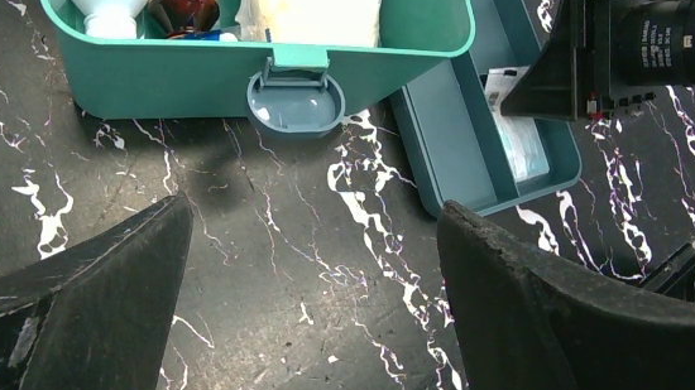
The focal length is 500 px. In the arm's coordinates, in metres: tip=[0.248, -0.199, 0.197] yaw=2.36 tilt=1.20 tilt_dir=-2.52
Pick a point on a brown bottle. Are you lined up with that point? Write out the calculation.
Brown bottle: at (183, 6)
Where the gripper would land if it went straight down: (199, 254)
Error right in the picture ≈ -0.029 m
Error up in the picture ≈ 0.144 m
Picture right, in the arm's axes = (cos(yaw), sin(yaw)) = (cos(2.36), sin(2.36)) = (-0.710, 0.704)
Picture up, in the arm's axes = (-sin(yaw), cos(yaw)) = (-0.704, -0.710)
Move = error right × picture right + error up × picture up = -0.029 × (-0.710, 0.704) + 0.144 × (-0.704, -0.710) = (-0.081, -0.123) m
Target = tip + move = (0.248, -0.199) + (-0.081, -0.123) = (0.167, -0.322) m
Length of the move = √((-0.081)² + (-0.123)²) = 0.147 m
Lined up (within 0.02 m)? 0.147 ≥ 0.02, so no
